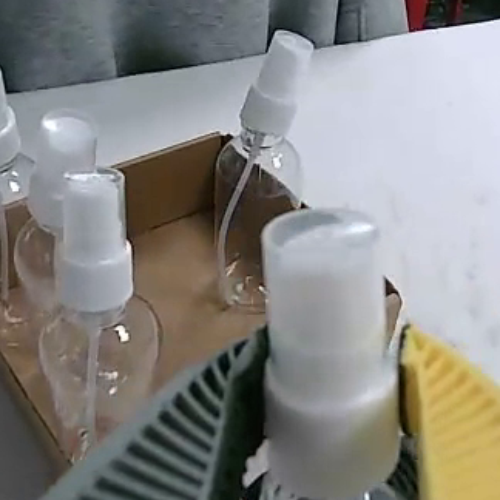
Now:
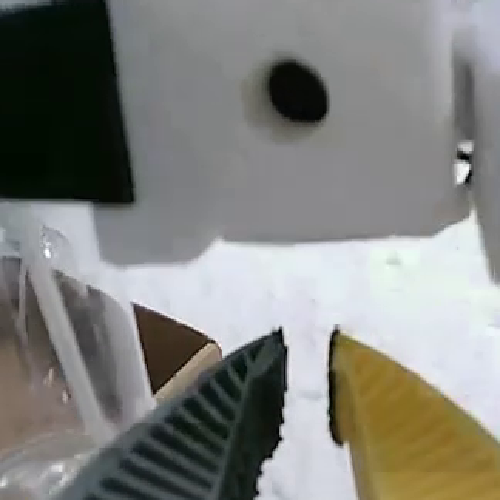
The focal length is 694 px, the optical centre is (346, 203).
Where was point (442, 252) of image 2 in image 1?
out of view
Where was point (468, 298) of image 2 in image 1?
out of view
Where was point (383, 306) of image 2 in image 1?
out of view
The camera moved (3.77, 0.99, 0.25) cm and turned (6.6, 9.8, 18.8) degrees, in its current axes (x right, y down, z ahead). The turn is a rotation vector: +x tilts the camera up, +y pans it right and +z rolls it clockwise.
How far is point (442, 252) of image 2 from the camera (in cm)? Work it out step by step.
In image 1: out of view, so can't triangulate
Depth ≈ 42.9 cm
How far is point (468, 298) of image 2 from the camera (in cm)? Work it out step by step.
In image 1: out of view, so can't triangulate
Depth ≈ 39.4 cm
